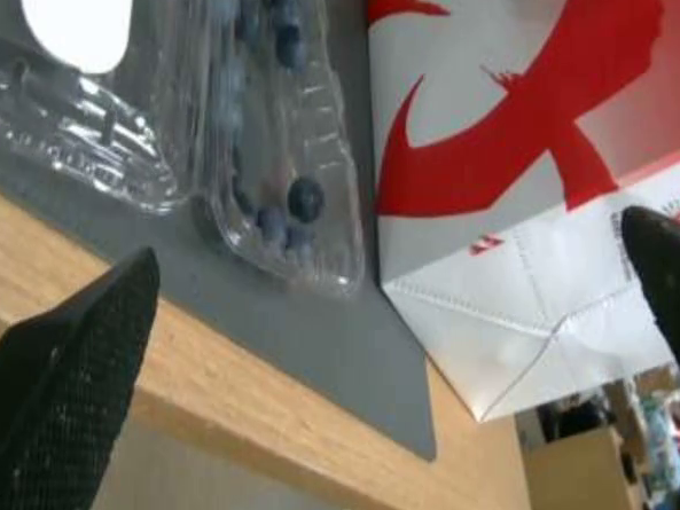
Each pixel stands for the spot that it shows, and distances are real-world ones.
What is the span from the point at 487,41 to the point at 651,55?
0.112 m

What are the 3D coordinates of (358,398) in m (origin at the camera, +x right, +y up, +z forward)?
(0.010, -0.062, 0.329)

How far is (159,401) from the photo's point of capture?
20.4cm

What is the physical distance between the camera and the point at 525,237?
1.169 feet

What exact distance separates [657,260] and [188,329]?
168mm

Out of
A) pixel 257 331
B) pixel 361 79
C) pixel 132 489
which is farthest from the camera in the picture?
pixel 132 489

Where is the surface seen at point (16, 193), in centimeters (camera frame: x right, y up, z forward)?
(-9.9, 1.4, 17.0)

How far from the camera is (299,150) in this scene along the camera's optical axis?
0.303 m

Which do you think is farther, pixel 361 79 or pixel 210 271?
pixel 361 79

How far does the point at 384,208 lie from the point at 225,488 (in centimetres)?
105.2

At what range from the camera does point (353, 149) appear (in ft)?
1.374

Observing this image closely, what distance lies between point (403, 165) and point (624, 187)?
5.84 inches

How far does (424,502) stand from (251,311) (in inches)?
7.25

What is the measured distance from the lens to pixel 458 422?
1.555 ft

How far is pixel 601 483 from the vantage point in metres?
1.438

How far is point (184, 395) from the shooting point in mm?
213

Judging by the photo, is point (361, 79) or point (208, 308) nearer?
point (208, 308)

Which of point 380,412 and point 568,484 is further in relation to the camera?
point 568,484

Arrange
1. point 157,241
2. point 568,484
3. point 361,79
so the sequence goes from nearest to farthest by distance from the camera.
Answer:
point 157,241 → point 361,79 → point 568,484

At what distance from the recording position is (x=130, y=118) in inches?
7.39

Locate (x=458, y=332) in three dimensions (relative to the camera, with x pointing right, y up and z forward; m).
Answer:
(0.087, -0.044, 0.421)

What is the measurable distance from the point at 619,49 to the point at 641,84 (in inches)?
0.93

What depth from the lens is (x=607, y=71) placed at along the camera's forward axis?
0.346 metres
